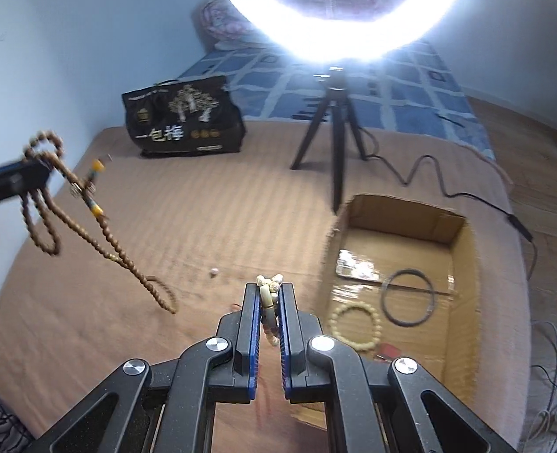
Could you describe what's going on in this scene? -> A black gripper reaches over a surface covered in tan cloth, holding something pale and beaded, while another dark gripper on the left holds a long string of brown beads. An open box on the right contains a few ring-shaped items, and a black patterned pouch rests toward the back. A bright light on a black tripod stands behind everything.
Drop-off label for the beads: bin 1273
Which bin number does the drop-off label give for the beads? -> The label gives bin 1273.
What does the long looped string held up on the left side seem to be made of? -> It seems to be made of brown beads that look like wood.
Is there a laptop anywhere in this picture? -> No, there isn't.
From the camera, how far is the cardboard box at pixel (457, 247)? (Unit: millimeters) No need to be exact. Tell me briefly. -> Roughly 300 millimeters from the viewpoint.
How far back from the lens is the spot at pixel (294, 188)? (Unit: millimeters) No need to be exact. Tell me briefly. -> The camera is 430 millimeters from the spot at pixel (294, 188).
